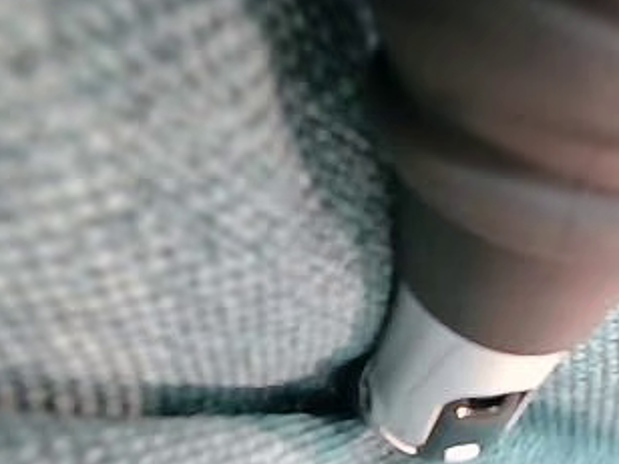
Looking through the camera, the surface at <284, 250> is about 7.5 cm away.
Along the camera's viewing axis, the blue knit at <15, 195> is 6.1 cm out.
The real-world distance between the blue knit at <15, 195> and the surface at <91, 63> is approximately 1.4 cm.
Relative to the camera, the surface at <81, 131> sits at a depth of 6.2 cm.
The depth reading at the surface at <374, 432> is 8.9 cm.
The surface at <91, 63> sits 6.1 cm from the camera.
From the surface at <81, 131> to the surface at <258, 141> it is 1.7 cm.
